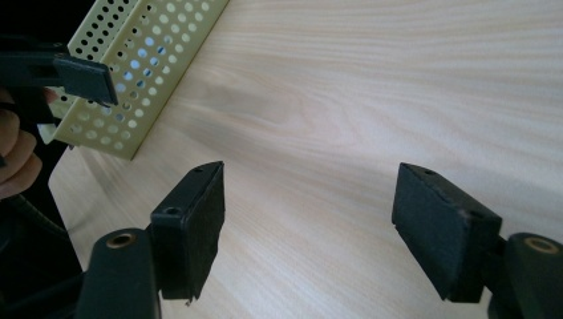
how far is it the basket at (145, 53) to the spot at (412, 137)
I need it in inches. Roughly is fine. It's about 12 in.
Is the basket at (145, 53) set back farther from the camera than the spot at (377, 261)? yes
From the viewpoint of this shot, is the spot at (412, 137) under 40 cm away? yes
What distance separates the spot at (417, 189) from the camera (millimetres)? Approximately 76 mm.
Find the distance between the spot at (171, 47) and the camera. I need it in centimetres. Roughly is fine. Maybe 34 cm.
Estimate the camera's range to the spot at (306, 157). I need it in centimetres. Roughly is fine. Somewhere near 20 cm.
